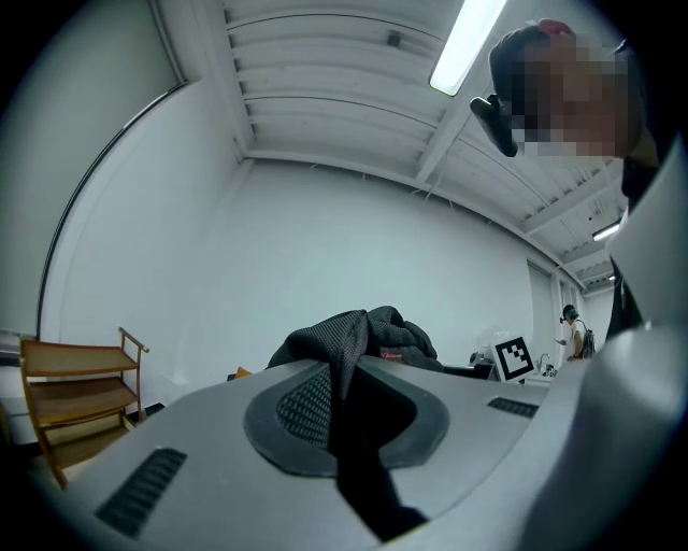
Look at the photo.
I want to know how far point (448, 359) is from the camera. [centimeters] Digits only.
115.4
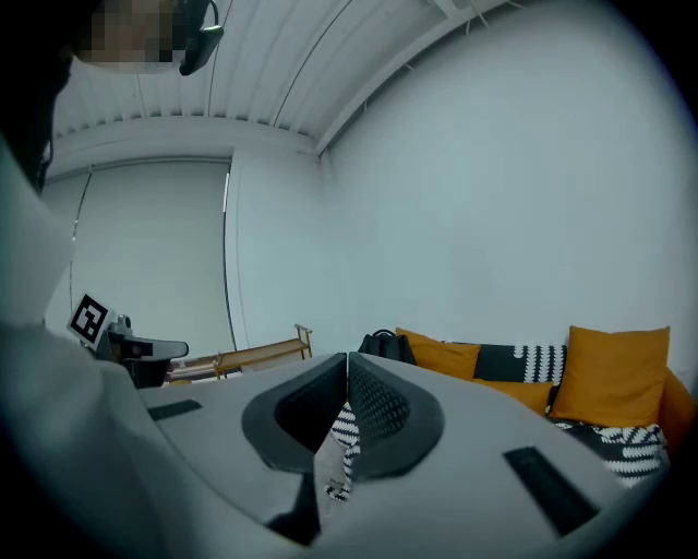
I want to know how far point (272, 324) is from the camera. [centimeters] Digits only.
123.6
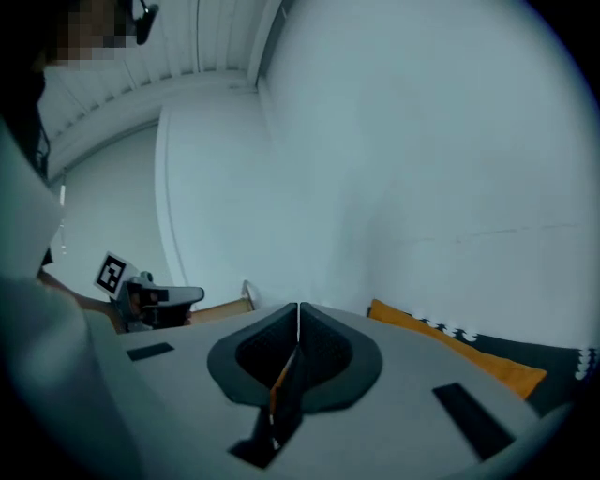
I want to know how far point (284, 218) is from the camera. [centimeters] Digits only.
109.4
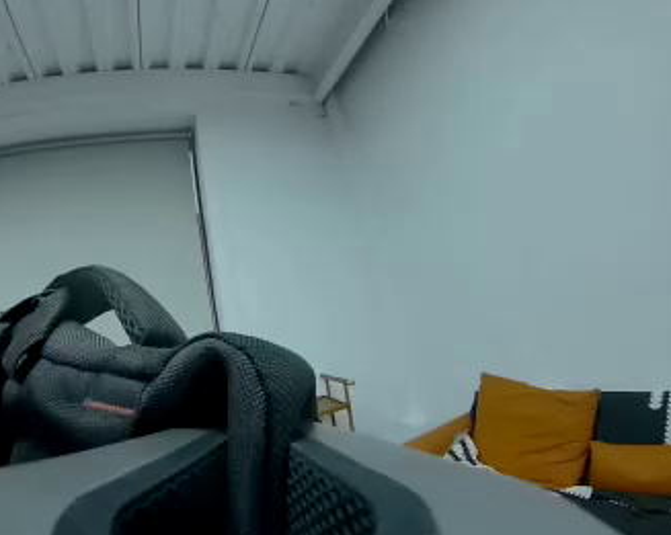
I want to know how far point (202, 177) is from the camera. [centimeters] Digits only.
160.9
